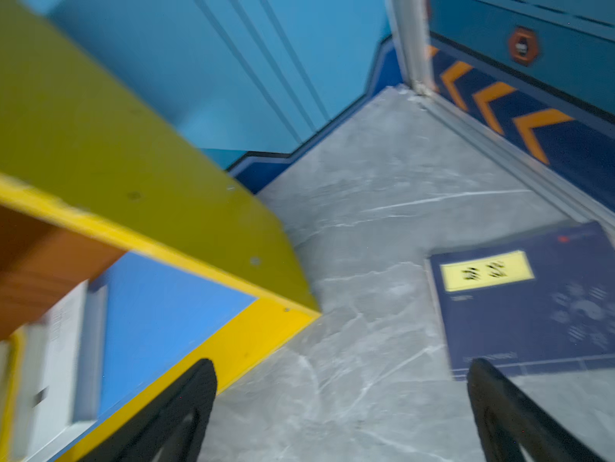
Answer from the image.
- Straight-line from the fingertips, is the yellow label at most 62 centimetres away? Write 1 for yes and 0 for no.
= 1
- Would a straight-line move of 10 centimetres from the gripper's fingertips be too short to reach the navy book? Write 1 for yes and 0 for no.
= 1
